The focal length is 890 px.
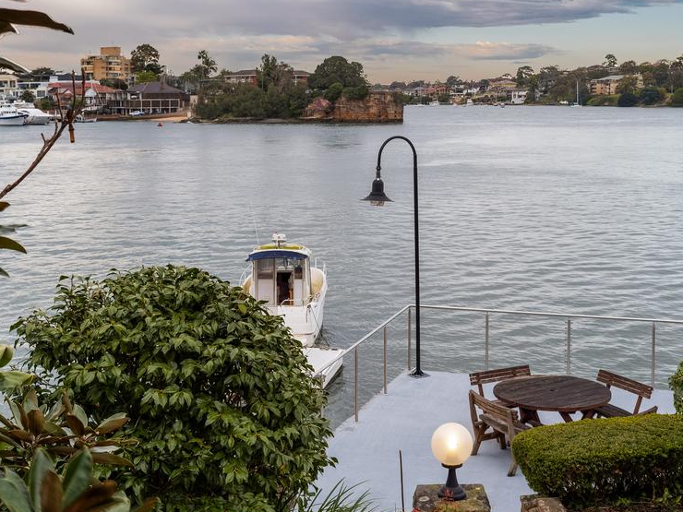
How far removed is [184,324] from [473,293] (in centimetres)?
2540

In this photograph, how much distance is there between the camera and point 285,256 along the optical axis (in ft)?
75.1

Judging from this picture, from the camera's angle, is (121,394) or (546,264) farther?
(546,264)

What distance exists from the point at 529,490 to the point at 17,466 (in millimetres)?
7297

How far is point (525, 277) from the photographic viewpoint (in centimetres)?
3218

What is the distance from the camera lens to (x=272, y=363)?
5.25m

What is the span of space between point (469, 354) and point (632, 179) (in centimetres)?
4625

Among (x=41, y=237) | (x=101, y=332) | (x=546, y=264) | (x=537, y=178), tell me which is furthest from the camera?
(x=537, y=178)

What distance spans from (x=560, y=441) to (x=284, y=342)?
3.13m

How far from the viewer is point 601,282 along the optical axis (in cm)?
3149

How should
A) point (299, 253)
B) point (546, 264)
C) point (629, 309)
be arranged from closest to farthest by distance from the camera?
point (299, 253) → point (629, 309) → point (546, 264)

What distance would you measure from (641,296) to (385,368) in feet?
67.5

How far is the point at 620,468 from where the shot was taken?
7302mm

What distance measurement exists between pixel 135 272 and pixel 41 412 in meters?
3.67

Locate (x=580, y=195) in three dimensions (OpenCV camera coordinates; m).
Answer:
(15.43, -3.94, 57.07)

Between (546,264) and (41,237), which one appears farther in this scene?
(41,237)

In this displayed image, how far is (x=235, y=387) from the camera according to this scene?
5.22m

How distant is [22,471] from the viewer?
2457 mm

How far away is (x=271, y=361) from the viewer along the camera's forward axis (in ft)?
17.3

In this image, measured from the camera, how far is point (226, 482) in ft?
15.9

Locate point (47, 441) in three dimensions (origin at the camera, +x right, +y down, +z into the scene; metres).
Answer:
(-0.73, 0.46, 2.24)

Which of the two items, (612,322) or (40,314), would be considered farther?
(612,322)

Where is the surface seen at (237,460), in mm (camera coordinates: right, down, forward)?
(-575, 1136, 4960)
